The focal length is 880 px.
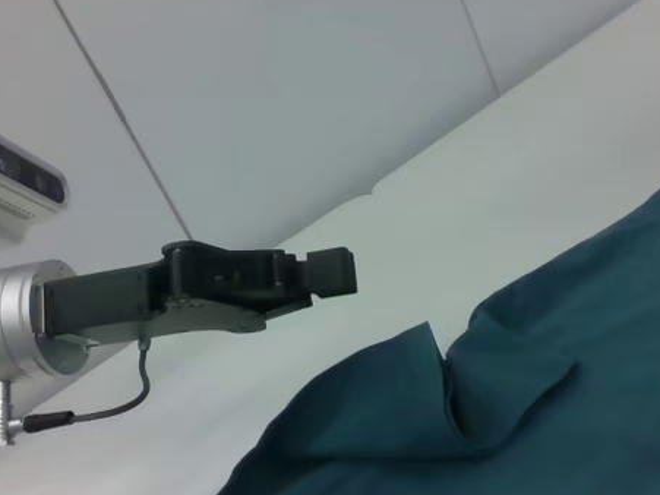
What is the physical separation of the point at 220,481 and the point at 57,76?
419 mm

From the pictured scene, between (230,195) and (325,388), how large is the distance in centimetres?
40.9

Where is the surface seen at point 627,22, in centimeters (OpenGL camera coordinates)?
(33.0, 25.0, -100.9)

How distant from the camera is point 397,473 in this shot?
17.62 inches

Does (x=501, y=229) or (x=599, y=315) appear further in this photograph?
(x=501, y=229)

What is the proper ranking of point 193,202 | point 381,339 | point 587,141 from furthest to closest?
point 193,202, point 587,141, point 381,339

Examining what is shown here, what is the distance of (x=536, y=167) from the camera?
0.76 m

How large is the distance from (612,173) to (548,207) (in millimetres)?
53

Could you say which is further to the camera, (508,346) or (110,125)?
(110,125)

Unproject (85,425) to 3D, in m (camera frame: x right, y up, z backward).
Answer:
(-0.198, -0.144, -0.713)

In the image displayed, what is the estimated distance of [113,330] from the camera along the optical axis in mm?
419

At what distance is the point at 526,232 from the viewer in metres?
0.66

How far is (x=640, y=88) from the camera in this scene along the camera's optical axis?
811 millimetres

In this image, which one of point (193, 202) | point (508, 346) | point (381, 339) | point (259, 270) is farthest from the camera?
point (193, 202)

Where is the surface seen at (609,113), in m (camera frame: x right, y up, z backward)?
(0.245, 0.117, -0.792)

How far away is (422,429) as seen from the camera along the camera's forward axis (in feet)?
1.51

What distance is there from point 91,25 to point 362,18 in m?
0.28

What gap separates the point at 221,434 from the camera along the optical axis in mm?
593

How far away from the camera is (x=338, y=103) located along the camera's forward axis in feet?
3.02

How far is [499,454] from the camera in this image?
433 mm

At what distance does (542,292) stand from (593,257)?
0.04 metres

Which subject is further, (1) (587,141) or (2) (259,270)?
(1) (587,141)

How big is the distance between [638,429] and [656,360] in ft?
0.17
